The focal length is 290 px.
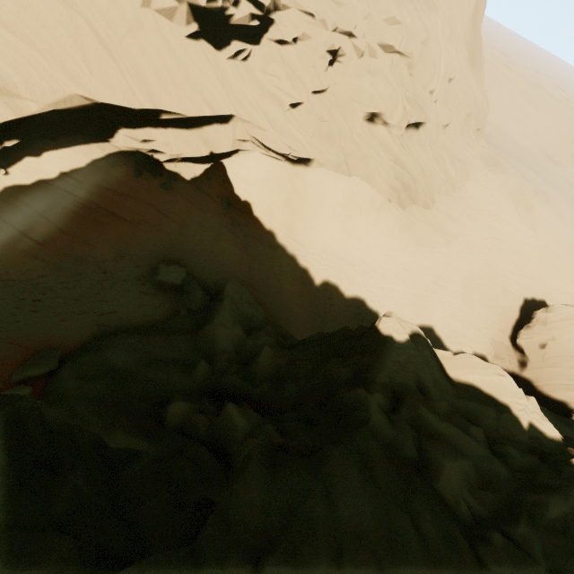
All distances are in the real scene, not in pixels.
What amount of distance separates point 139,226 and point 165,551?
15.3 meters

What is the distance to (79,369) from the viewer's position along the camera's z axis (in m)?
10.3

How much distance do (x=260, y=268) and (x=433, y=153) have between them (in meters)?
22.2

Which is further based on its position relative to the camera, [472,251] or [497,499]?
[472,251]

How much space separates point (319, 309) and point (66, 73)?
18102 mm

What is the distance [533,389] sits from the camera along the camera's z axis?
24016 millimetres

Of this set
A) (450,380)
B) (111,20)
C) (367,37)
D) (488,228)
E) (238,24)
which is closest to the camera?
(450,380)

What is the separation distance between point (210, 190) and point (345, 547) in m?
19.2

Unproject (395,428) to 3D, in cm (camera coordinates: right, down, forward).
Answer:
(276, 358, 727)

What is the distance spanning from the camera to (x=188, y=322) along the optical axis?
13.8 meters

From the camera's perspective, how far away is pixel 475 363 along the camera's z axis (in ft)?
31.2

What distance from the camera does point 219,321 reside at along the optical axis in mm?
13289

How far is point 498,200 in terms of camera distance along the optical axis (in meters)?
33.2

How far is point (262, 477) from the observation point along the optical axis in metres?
4.50

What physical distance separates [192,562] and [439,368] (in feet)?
28.0

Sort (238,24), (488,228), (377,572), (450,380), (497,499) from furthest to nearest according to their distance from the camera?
1. (488,228)
2. (238,24)
3. (450,380)
4. (497,499)
5. (377,572)

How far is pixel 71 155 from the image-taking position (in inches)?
545

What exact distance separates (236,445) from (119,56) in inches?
638

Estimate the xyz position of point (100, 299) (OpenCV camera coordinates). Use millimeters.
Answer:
(-8597, 559, 13258)

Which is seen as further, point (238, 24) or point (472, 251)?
point (472, 251)

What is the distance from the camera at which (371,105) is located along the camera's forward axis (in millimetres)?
21281

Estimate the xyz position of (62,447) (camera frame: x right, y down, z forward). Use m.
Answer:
(-3.33, 2.38, 4.25)

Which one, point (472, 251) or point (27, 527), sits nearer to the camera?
point (27, 527)
